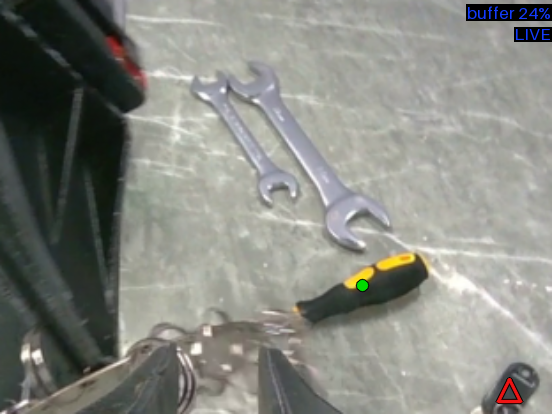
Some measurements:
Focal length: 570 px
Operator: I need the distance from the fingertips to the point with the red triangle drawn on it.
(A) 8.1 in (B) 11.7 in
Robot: (B)
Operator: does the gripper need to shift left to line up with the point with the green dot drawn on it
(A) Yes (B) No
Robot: (B)
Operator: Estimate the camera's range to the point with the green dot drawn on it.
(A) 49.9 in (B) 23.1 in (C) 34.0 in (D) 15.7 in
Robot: (D)
